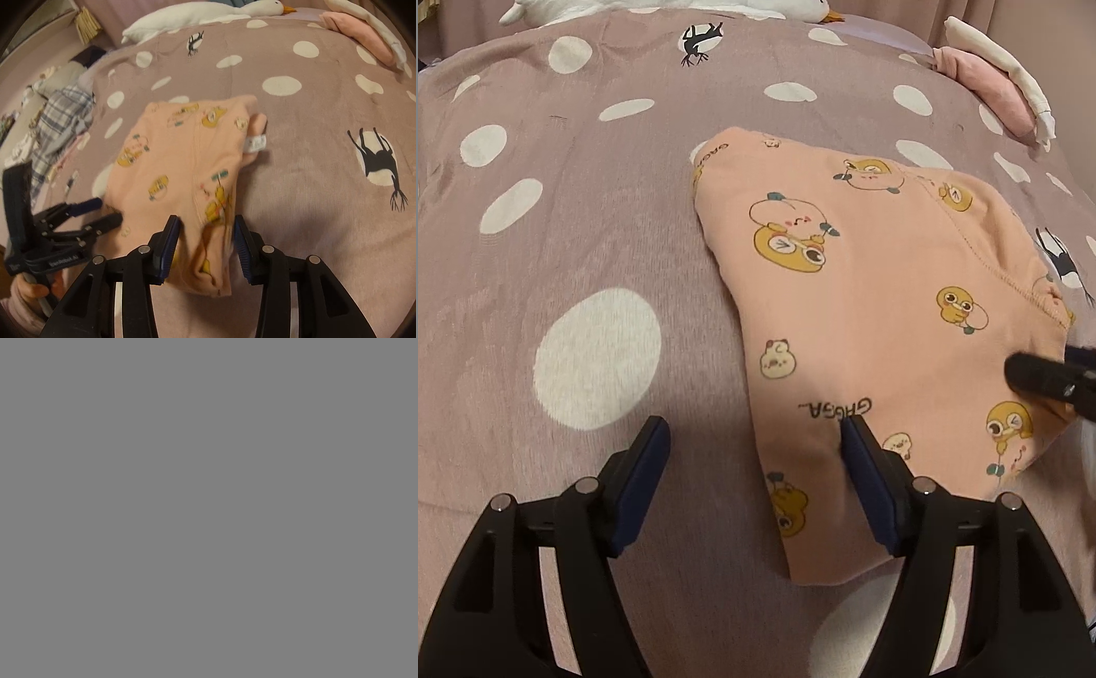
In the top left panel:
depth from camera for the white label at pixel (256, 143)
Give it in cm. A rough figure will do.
It's 13 centimeters away.
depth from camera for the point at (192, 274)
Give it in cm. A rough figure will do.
It's 10 centimeters away.
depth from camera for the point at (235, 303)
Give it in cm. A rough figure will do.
It's 10 centimeters away.
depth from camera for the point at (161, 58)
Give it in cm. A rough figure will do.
It's 42 centimeters away.
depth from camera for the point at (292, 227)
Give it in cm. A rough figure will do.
It's 11 centimeters away.
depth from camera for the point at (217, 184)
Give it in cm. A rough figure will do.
It's 10 centimeters away.
